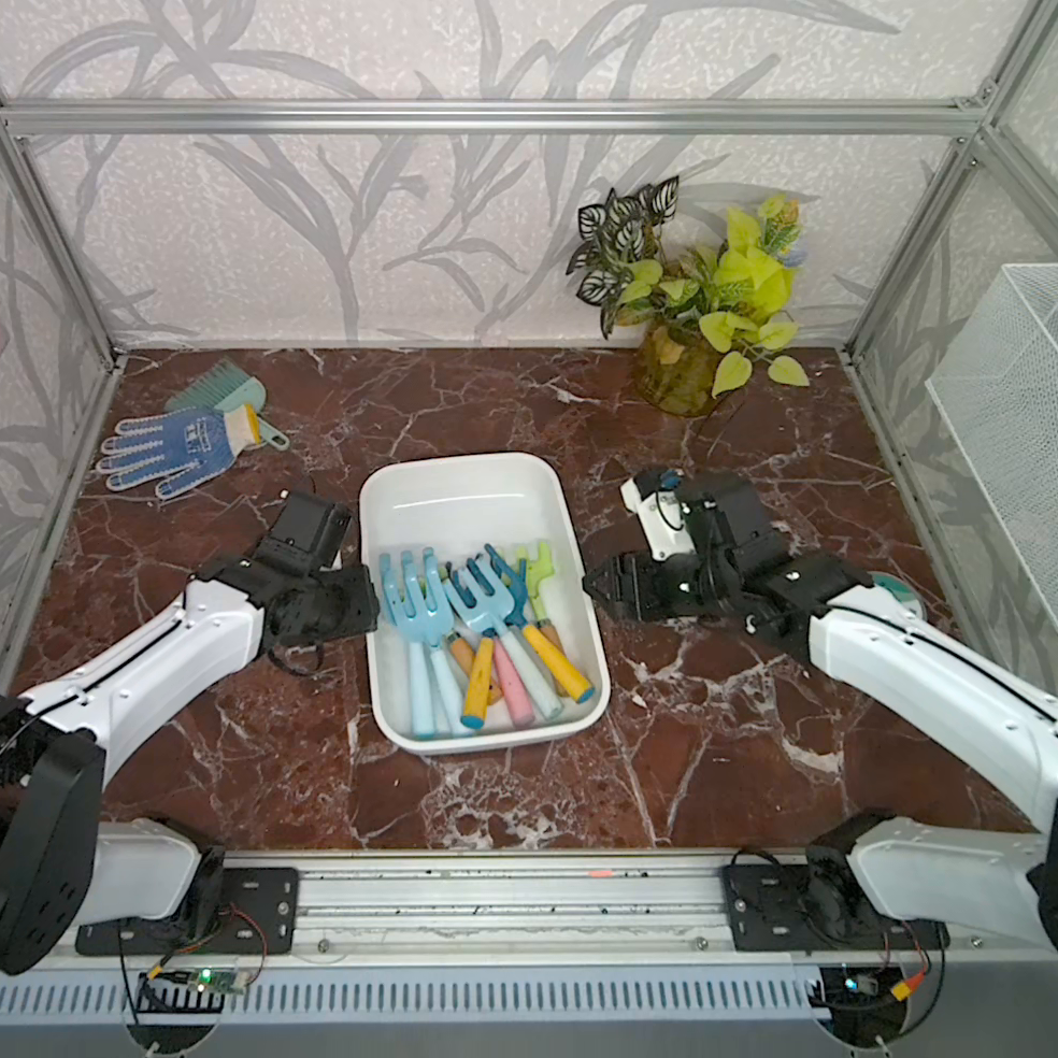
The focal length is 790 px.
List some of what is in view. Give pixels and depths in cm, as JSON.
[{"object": "teal rake white handle", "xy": [542, 686], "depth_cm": 86.7}, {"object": "blue rake pink handle", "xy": [519, 713], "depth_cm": 85.5}, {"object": "blue rake yellow handle", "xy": [484, 612], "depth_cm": 90.9}, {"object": "blue white work glove", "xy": [170, 453], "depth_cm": 109.8}, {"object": "dark patterned leaf plant", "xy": [613, 233], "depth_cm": 105.7}, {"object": "green potted plant", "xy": [708, 319], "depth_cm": 94.7}]
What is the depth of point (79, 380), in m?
1.211
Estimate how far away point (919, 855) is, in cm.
58.1
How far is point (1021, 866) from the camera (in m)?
0.494
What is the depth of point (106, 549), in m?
1.010
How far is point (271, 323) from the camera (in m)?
1.248
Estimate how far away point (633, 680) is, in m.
0.901
